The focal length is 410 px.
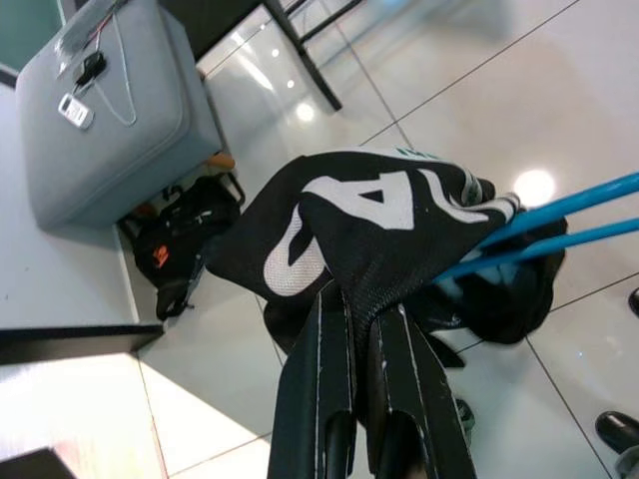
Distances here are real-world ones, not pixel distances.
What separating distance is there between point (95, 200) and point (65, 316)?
291mm

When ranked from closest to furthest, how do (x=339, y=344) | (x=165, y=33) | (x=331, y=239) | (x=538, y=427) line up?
(x=339, y=344), (x=331, y=239), (x=538, y=427), (x=165, y=33)

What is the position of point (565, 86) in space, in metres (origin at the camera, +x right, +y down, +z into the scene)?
(0.529, -0.335, 0.880)

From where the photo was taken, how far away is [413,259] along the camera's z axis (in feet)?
0.30

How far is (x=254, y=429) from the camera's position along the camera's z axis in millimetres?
1050

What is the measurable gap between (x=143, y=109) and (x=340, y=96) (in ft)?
1.60

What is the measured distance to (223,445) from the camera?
3.542ft

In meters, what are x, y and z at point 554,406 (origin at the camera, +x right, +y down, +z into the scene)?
(0.443, 0.321, 0.771)

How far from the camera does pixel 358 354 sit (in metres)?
0.08

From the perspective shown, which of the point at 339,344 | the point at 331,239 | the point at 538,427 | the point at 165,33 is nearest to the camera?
the point at 339,344

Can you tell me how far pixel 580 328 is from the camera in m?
0.78

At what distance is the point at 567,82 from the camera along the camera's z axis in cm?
87.9

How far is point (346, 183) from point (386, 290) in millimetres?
56

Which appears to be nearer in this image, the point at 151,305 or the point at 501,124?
the point at 501,124

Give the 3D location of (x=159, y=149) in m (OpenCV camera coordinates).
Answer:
(-0.366, -0.201, 0.898)

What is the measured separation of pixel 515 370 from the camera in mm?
813

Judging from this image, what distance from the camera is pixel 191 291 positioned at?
46.42 inches

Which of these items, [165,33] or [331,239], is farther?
[165,33]

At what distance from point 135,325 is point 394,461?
1187mm

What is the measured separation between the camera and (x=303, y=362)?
7.2 centimetres

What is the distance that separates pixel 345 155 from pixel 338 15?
3.367ft

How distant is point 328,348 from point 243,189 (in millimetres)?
1120

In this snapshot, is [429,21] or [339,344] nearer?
[339,344]
